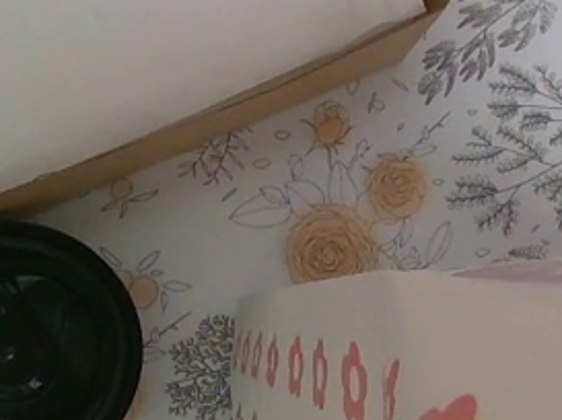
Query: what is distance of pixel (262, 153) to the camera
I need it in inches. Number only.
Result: 13.5
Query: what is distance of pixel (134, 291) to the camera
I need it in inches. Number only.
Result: 12.7
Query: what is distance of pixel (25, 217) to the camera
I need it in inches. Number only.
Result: 12.5
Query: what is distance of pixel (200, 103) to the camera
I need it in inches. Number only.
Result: 11.5
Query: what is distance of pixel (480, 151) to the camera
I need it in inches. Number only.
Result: 14.2
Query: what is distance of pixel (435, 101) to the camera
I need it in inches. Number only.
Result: 14.2
